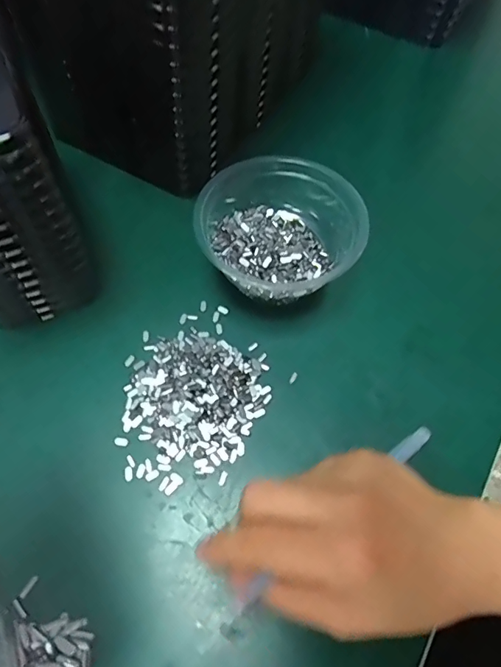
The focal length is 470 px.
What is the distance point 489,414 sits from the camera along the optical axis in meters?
0.306

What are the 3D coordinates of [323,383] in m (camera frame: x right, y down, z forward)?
(0.049, 0.033, 0.310)

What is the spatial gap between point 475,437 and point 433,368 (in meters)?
0.052

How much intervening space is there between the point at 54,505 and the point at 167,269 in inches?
6.85

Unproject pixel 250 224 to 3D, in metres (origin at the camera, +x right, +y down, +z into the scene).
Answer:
(0.000, -0.080, 0.342)

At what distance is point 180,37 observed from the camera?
0.271 meters

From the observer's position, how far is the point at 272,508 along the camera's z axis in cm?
21.9

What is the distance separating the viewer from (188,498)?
27.2 cm

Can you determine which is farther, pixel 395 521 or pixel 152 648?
pixel 152 648

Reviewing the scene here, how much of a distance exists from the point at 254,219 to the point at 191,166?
0.071 meters

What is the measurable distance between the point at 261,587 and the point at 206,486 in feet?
0.244

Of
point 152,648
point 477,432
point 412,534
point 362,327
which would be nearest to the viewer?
point 412,534

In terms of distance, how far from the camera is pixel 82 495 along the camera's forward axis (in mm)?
269

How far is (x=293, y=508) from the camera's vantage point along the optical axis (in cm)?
21.6

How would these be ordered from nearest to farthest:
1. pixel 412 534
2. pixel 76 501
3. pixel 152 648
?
pixel 412 534
pixel 152 648
pixel 76 501

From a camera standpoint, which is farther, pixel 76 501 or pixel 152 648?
pixel 76 501

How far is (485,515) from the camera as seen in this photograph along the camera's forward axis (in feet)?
0.770

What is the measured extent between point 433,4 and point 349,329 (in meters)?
0.359

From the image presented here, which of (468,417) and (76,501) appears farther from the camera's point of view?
(468,417)

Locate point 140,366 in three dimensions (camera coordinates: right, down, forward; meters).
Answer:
(-0.073, 0.022, 0.309)

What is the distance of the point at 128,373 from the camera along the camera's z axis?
307mm

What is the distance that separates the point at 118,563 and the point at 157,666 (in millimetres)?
53

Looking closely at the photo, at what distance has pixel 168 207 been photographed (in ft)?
1.227
